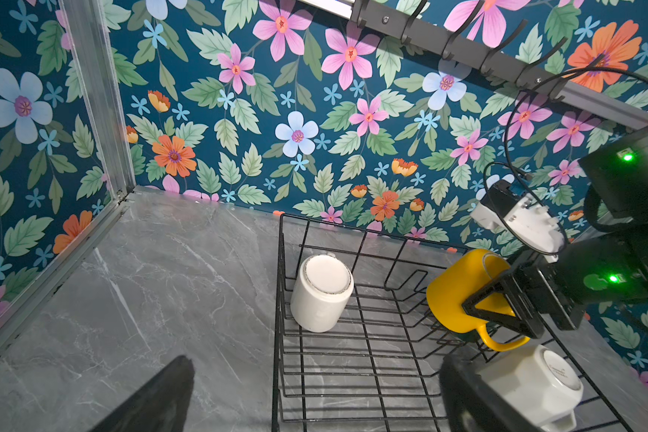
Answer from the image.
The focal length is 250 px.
If someone meant to list the yellow mug located at x=480, y=265 and the white mug located at x=325, y=282 from left to right but mistakenly went right to left, which would they name first, the yellow mug located at x=480, y=265 or the white mug located at x=325, y=282? Answer in JSON.

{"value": "the yellow mug"}

To make space for a caption beside the white mug located at x=325, y=282, away from the yellow mug located at x=480, y=265, should the image be padded on the right or left edge? Answer in JSON.

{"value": "left"}

